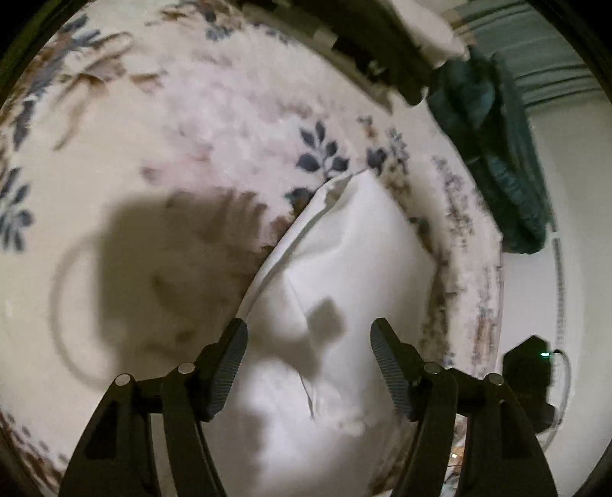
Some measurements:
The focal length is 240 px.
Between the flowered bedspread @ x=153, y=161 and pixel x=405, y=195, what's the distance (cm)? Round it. 29cm.
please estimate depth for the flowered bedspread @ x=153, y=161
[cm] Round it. 12cm.
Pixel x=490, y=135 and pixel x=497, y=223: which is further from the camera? Pixel x=497, y=223.
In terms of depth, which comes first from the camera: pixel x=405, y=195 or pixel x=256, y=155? Pixel x=256, y=155.
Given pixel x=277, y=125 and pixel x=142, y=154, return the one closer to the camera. Pixel x=142, y=154.
